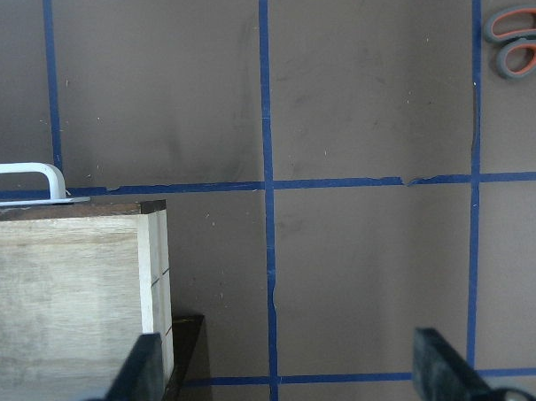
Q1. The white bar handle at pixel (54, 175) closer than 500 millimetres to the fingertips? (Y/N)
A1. Y

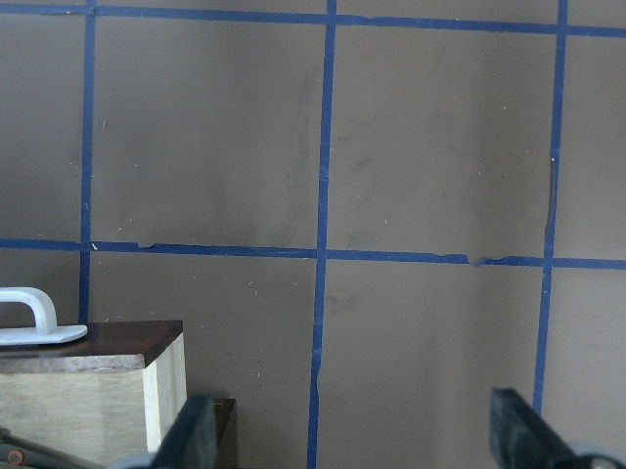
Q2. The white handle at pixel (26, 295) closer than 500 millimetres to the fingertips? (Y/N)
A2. Y

